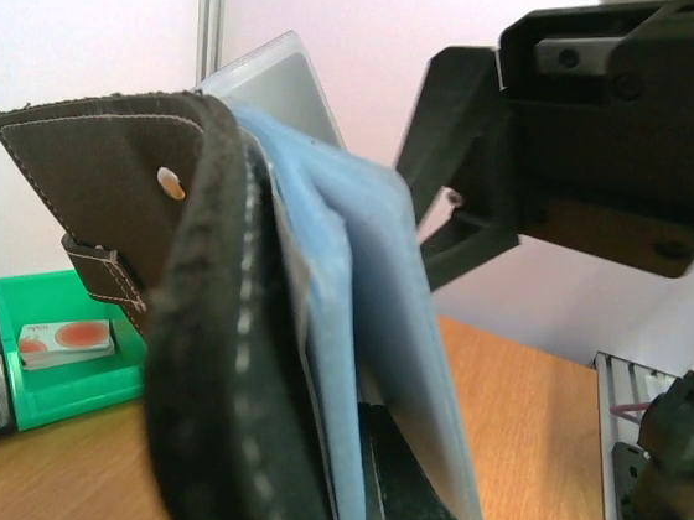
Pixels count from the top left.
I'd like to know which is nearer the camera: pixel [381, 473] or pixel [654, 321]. Pixel [381, 473] is closer.
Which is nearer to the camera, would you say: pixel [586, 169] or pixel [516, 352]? Should be pixel [586, 169].
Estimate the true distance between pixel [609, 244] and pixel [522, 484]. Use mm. 394 mm
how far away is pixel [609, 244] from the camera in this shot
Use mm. 146 mm, roughly.
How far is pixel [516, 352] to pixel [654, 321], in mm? Best guess: 193 mm.
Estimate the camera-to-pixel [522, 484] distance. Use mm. About 461 mm.
